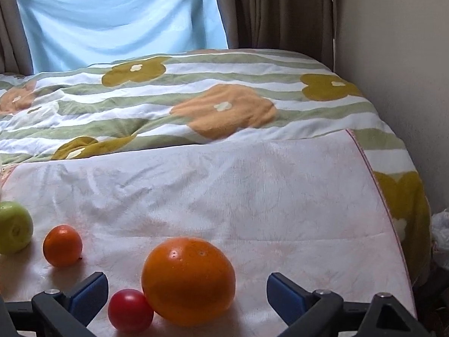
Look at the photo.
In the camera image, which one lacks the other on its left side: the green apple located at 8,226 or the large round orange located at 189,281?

the green apple

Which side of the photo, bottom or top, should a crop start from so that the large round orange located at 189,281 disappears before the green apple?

bottom

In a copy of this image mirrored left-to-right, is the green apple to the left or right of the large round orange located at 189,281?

right

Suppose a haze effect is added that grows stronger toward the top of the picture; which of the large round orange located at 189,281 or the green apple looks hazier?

the green apple

